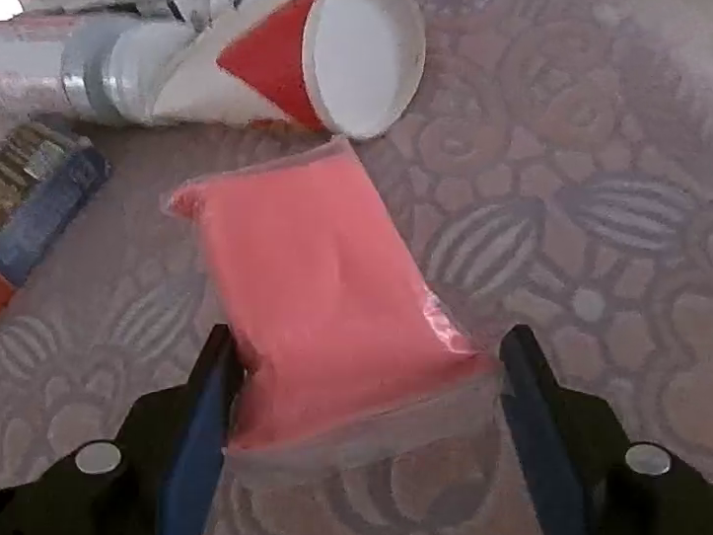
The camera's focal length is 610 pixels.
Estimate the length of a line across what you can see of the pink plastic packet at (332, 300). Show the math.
Actual span ≈ 6.3 cm
Edge pixels: (292, 157), (376, 457)
Apparent span = sqrt((376 - 292)^2 + (457 - 157)^2) = 312 px
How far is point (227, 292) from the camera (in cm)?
11.2
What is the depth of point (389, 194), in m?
0.17
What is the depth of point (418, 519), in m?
0.12
